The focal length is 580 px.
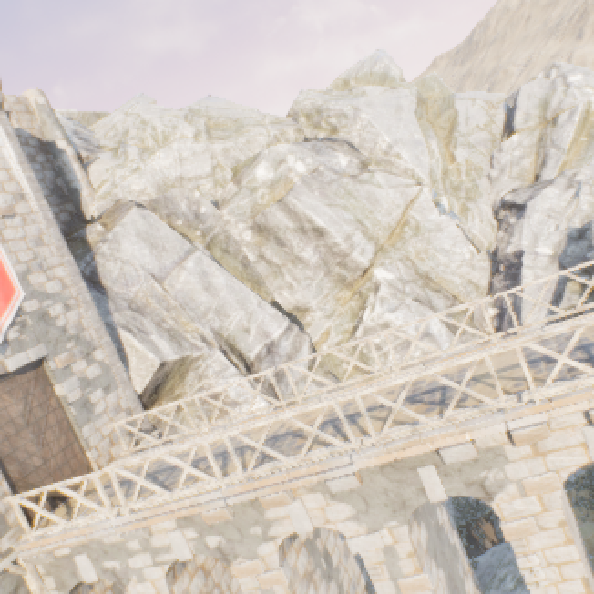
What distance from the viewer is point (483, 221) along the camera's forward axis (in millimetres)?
28240

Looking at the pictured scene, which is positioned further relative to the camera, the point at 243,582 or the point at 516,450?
the point at 243,582

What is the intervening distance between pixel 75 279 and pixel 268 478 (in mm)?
11334

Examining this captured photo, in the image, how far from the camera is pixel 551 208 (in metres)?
26.0

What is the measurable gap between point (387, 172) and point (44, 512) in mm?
21946

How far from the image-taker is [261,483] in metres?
12.0

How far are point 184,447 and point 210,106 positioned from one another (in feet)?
88.1

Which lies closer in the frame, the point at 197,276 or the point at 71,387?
the point at 71,387

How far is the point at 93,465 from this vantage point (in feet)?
59.2

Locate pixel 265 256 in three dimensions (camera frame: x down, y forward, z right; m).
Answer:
(-1.98, 28.16, -1.49)

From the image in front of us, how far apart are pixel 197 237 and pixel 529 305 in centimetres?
1522

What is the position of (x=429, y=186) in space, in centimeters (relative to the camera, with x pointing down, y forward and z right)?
(-549, 2883, 662)

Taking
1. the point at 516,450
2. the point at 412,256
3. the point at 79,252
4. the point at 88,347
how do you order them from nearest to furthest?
the point at 516,450 → the point at 88,347 → the point at 79,252 → the point at 412,256

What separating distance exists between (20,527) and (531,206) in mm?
23456

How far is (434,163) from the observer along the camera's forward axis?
29.9 meters

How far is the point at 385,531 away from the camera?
38.8 feet

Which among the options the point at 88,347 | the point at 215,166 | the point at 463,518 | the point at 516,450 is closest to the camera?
the point at 516,450

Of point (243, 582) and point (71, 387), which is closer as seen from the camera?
point (243, 582)

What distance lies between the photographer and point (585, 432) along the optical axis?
10.2 meters

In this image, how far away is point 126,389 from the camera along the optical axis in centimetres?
2032

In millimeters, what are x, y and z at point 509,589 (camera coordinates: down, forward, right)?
(8218, 16178, 5991)

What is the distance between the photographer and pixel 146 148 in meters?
29.1

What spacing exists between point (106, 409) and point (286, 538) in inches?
338
